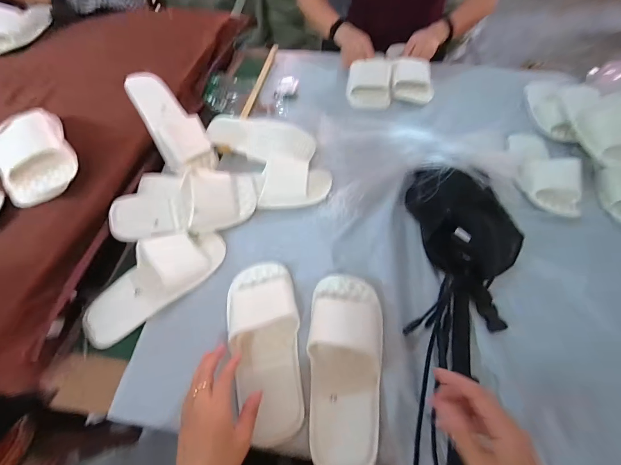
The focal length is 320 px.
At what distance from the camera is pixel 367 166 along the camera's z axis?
2.079 feet

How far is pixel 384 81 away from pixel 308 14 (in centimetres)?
50.3

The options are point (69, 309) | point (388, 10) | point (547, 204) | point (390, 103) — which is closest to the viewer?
point (69, 309)

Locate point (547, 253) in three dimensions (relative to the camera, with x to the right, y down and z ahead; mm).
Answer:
(395, 35, 521)

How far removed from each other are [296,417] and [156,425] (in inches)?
7.78

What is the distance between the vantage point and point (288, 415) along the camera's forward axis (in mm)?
410

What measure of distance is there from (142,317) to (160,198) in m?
0.206

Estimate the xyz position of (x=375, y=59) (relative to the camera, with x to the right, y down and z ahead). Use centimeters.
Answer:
(17.0, -44.7, 82.2)

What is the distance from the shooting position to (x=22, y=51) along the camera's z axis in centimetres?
85.0

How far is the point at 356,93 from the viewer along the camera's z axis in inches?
31.98

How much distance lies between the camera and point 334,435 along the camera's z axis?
1.273ft

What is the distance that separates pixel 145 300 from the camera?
19.52 inches

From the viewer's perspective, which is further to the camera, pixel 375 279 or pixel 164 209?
pixel 164 209

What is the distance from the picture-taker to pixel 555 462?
0.377m

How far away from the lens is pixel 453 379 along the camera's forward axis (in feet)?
1.012

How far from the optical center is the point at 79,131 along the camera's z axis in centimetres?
62.1

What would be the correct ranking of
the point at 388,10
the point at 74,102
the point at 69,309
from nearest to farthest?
the point at 69,309 < the point at 74,102 < the point at 388,10

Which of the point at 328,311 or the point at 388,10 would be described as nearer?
the point at 328,311

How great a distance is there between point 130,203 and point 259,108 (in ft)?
1.329

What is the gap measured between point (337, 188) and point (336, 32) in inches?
22.65

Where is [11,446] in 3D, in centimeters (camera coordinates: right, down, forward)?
(-55.8, 40.1, 63.5)

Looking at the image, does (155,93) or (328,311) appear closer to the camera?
(328,311)

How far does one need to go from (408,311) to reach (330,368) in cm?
14.2
